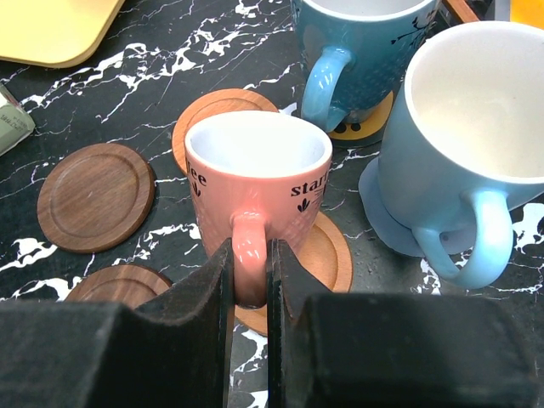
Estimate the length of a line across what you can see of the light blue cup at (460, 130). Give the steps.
Real span ≈ 11.7 cm
Endpoints: (460, 25), (460, 285)
Span in pixels = 285 − 25 = 260 px
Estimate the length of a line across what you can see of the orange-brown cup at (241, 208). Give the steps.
Real span ≈ 5.5 cm
Endpoints: (196, 213), (321, 202)
Span in pixels = √((321 − 196)² + (213 − 202)²) = 125 px
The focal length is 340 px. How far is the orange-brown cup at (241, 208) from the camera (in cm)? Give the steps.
Distance = focal length × real span ÷ span in pixels = 340 × 5.5 ÷ 125 = 15.0 cm
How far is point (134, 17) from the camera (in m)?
0.328
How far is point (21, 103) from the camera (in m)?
0.299
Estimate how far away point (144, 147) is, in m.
0.270
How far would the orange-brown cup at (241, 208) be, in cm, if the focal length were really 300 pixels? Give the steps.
Distance = focal length × real span ÷ span in pixels = 300 × 5.5 ÷ 125 = 13.2 cm
